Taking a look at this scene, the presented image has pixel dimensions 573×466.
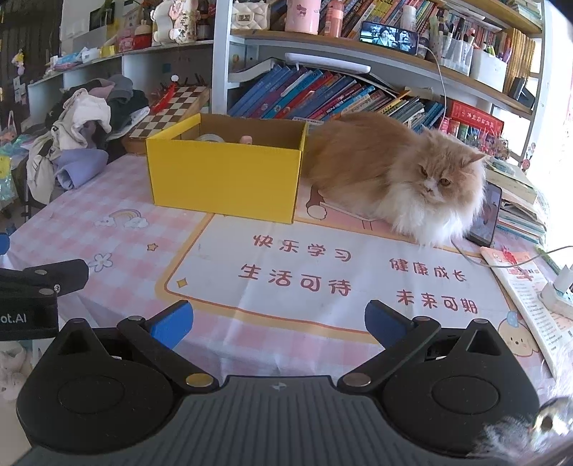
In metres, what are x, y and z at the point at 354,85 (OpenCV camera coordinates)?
(0.216, -0.427, 0.636)

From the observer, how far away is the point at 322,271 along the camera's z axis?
0.33 m

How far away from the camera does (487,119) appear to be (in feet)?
1.91

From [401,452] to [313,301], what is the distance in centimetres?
26.0

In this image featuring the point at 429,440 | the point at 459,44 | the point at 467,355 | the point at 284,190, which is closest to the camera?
the point at 429,440

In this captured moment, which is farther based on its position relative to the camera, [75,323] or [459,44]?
[459,44]

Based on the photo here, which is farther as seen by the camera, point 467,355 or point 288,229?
point 288,229

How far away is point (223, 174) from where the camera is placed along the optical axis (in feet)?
1.21

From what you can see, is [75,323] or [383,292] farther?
[383,292]

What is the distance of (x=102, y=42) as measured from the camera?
76.4 centimetres

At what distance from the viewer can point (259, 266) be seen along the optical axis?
1.077ft

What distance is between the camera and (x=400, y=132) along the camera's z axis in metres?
0.44

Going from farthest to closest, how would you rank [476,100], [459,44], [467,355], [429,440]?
[476,100], [459,44], [467,355], [429,440]

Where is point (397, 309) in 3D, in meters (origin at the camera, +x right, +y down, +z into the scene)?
(0.143, 0.083, 0.286)

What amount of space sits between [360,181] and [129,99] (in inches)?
27.38

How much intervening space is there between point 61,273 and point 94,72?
131.9 cm

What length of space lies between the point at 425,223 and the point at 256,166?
0.906 ft

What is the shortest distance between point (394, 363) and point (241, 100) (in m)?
0.82

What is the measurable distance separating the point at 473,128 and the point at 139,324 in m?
0.95

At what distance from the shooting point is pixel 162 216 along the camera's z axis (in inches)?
15.68

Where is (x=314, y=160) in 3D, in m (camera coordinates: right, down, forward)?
(0.073, -0.151, 0.496)

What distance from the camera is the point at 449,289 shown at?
0.32 meters

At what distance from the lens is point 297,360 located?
0.23 m
